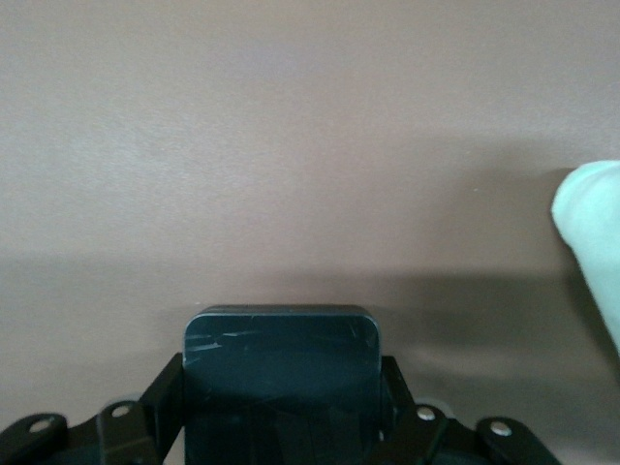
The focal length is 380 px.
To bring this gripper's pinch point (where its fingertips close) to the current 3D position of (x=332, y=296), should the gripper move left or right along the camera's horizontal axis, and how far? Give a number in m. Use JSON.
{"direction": "right", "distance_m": 0.020}

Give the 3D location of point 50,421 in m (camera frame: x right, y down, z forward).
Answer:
(-0.075, 0.054, 0.106)

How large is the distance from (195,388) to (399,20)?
0.17 m

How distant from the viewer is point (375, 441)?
0.437ft

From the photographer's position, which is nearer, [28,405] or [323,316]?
[323,316]

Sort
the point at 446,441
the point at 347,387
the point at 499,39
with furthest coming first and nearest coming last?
the point at 499,39, the point at 347,387, the point at 446,441

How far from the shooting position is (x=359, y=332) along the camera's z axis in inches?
5.25

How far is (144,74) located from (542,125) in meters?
0.17

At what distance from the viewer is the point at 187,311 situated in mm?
164

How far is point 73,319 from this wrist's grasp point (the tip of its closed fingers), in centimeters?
9.7

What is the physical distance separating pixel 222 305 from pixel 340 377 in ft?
0.19

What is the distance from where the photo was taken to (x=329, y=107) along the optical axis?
0.531ft

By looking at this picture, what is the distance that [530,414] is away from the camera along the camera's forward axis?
164 millimetres

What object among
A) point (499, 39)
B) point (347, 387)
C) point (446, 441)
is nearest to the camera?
point (446, 441)

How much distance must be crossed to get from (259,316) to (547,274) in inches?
4.95

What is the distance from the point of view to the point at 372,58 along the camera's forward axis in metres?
0.16

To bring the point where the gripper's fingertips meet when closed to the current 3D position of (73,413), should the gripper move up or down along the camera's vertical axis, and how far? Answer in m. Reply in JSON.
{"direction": "down", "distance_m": 0.020}

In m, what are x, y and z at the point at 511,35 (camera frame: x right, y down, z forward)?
(0.087, -0.086, 0.161)

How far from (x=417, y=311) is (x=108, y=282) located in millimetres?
135

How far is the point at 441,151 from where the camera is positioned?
162mm

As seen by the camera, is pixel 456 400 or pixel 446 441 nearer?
pixel 446 441

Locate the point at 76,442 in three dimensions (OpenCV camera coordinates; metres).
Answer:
(-0.067, 0.059, 0.105)

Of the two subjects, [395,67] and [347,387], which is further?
[395,67]

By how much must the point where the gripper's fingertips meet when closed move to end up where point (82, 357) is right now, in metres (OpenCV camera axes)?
(-0.091, -0.005, 0.000)

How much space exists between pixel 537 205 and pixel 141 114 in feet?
0.58

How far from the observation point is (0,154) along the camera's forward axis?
0.16m

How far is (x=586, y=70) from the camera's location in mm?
161
